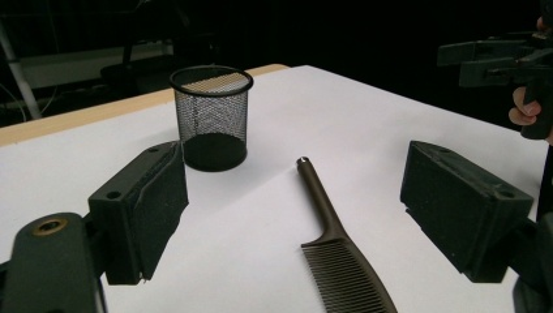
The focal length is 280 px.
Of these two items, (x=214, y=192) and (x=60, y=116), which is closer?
(x=214, y=192)

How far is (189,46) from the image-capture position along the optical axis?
177.2 cm

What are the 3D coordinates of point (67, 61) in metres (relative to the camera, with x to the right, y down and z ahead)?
(-1.026, -0.465, 1.374)

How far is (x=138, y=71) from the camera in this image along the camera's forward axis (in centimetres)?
115.6

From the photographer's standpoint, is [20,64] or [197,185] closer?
[197,185]

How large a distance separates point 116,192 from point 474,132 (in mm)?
566

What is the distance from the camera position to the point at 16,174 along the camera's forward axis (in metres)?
0.298

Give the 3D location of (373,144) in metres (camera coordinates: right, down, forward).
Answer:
(0.144, -0.019, 0.419)

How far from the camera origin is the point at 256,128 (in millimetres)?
426

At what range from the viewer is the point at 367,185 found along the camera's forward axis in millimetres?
337

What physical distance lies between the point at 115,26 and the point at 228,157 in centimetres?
167.4

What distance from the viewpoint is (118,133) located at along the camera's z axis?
382 millimetres

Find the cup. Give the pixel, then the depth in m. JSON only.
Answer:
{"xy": [211, 118], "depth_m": 0.293}

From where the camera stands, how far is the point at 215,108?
288 mm

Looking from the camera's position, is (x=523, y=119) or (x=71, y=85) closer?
(x=523, y=119)

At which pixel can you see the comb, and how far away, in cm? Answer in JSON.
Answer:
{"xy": [335, 241], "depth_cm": 24.9}

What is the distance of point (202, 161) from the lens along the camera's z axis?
32.5 centimetres

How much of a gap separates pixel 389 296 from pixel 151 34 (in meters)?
1.108

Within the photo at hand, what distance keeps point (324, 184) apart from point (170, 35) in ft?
3.466
